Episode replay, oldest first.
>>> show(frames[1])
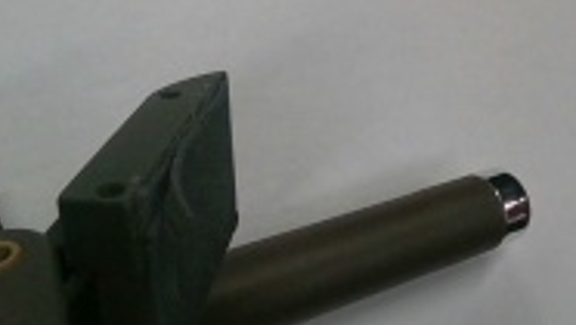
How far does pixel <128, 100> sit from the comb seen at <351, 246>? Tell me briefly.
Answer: About 60 mm.
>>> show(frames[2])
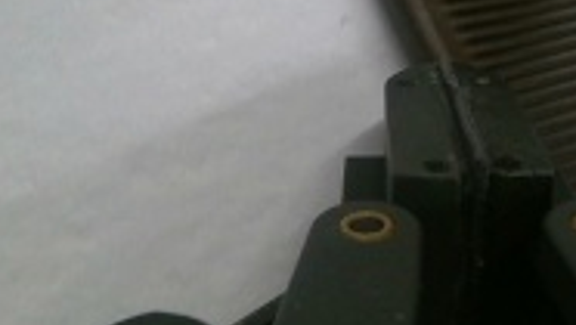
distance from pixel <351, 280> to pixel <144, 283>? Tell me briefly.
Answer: Estimated: 43 mm.
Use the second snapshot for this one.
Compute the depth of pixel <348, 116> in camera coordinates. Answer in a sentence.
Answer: It's 110 mm away.
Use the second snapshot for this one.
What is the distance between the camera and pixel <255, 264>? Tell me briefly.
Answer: 102 mm, roughly.
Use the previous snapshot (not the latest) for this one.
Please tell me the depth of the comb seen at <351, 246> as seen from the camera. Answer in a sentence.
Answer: The depth is 140 mm.
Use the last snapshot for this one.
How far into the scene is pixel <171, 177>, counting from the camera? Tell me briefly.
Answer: 102 mm from the camera.
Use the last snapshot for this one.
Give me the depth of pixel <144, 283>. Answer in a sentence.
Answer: I'd estimate 98 mm.
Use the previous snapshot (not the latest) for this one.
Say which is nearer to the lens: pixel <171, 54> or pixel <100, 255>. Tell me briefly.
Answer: Pixel <100, 255>, I think.
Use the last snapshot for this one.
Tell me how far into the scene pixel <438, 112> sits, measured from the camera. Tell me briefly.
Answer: 88 mm or so.
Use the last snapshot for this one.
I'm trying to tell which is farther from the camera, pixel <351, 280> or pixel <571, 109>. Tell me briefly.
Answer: Farther: pixel <571, 109>
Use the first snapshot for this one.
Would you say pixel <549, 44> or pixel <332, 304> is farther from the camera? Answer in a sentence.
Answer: Pixel <549, 44> sits farther back.
